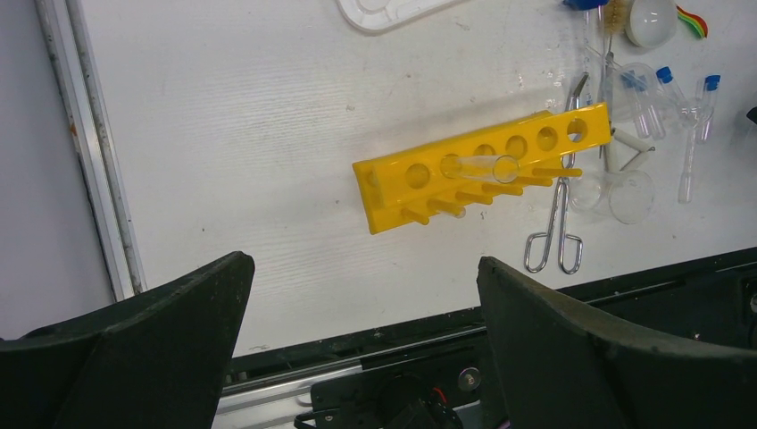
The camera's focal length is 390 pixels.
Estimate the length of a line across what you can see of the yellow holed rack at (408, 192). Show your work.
True span ~ 24.6 cm
Opposite edges: (363, 201), (610, 134)
Apparent span = sqrt((610 - 363)**2 + (201 - 134)**2) = 256 px
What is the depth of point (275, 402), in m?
0.429
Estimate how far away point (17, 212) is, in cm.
31.8
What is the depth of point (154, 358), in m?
0.086
